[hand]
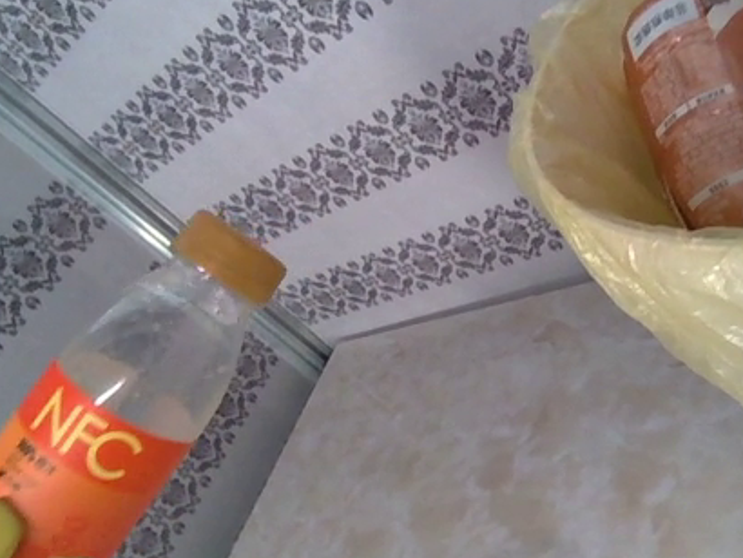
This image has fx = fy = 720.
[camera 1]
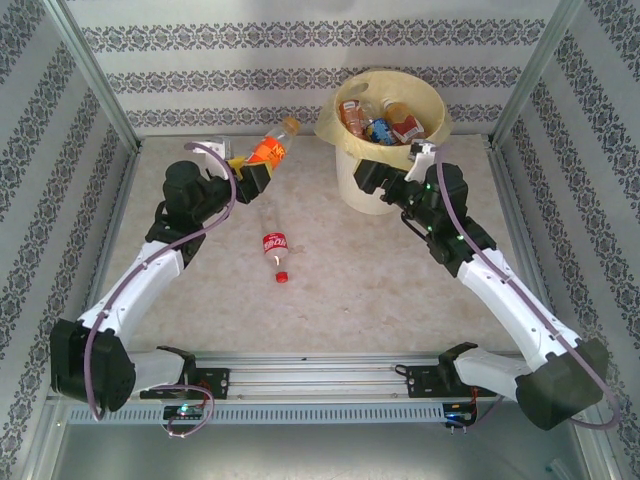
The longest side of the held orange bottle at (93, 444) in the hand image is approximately 127 mm.
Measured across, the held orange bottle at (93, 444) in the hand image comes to 55 mm.
